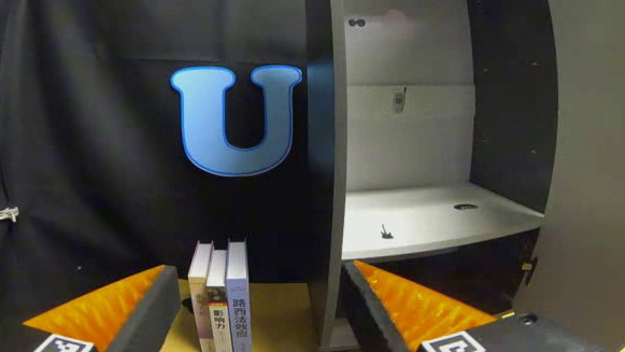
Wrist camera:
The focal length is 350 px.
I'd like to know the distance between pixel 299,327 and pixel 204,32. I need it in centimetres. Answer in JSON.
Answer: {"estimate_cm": 82.0}
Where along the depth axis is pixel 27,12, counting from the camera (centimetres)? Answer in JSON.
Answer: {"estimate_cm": 57.5}
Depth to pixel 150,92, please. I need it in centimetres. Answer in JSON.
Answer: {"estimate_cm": 73.9}
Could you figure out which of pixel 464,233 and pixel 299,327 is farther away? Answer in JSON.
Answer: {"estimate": "pixel 299,327"}
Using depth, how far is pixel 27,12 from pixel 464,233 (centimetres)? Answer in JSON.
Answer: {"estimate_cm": 112.8}
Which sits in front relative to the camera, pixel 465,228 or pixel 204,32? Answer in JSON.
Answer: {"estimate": "pixel 465,228"}
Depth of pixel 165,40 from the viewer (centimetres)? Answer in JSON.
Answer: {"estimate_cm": 71.6}
